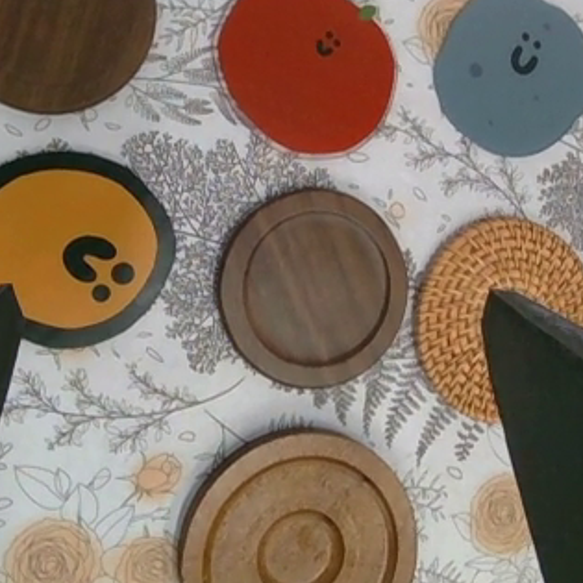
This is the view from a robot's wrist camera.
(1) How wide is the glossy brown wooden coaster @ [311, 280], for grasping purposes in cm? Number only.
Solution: 8.7
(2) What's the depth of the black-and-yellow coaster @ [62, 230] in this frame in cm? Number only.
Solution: 33.3
